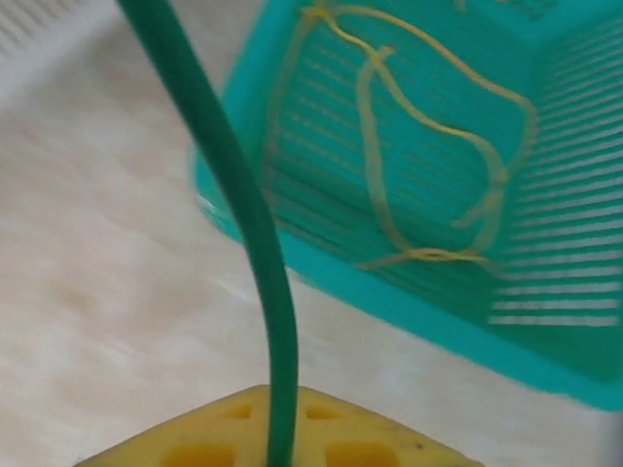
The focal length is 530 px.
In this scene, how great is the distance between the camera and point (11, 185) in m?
0.281

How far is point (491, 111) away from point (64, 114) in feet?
1.046

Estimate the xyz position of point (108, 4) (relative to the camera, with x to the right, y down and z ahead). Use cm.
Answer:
(-12.8, -14.5, 32.1)

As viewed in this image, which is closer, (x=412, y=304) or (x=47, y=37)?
(x=412, y=304)

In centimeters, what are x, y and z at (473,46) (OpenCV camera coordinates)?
(13.4, -15.6, 44.3)

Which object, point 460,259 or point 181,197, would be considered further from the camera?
point 460,259

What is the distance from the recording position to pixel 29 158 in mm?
288

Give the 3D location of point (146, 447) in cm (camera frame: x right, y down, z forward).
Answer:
(-2.2, 2.8, 6.9)

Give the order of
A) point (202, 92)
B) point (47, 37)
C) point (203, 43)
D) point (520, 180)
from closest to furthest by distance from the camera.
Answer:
1. point (202, 92)
2. point (47, 37)
3. point (203, 43)
4. point (520, 180)

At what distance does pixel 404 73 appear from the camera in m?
0.407

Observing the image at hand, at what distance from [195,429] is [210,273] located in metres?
0.246

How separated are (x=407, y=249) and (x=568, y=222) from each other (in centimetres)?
10.8

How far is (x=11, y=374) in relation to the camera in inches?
10.36

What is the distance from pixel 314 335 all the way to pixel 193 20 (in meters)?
0.223

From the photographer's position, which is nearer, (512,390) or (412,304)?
(412,304)

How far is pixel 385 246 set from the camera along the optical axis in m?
0.364

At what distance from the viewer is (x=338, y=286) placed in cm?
23.2

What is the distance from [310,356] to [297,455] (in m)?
0.264

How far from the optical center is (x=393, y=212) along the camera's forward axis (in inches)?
14.68

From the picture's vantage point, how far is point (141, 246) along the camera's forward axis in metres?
0.303

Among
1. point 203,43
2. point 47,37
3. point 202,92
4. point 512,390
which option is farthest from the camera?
point 512,390

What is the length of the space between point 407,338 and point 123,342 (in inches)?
7.11

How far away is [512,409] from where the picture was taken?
37.9 centimetres
